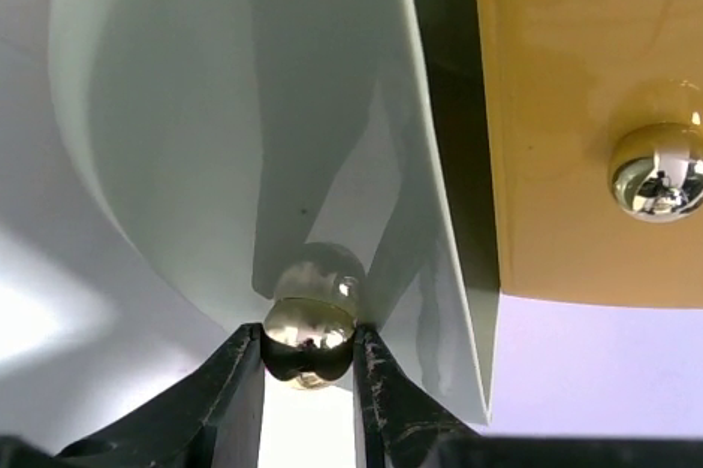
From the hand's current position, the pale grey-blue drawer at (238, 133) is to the left.
